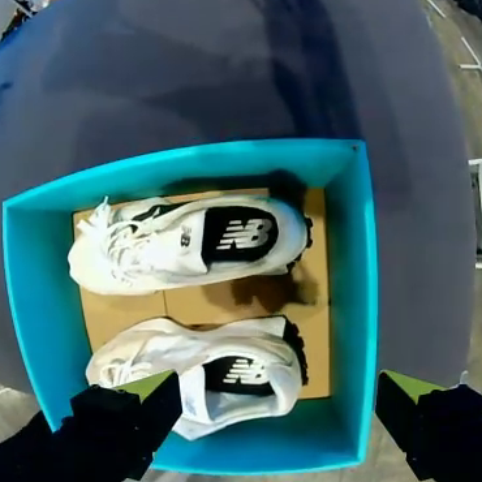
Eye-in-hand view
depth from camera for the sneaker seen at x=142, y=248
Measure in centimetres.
The sneaker seen at x=142, y=248 sits about 23.7 centimetres away.
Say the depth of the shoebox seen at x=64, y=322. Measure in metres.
Around 0.286 metres.
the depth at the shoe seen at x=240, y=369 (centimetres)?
The shoe seen at x=240, y=369 sits about 30.0 centimetres away.
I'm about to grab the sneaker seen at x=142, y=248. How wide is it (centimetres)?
About 7.3 centimetres, judging by the image.
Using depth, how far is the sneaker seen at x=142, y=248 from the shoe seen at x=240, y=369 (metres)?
Approximately 0.170 metres.
